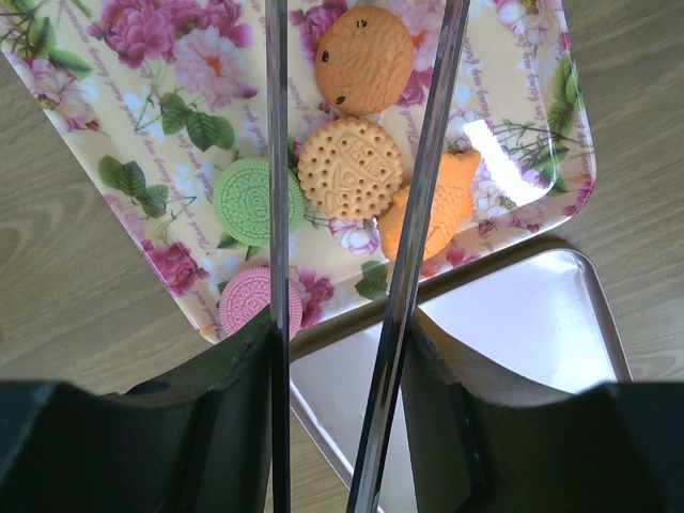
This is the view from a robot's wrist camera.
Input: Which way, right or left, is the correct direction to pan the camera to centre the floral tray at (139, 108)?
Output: Left
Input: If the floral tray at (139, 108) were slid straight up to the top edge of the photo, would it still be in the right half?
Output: No
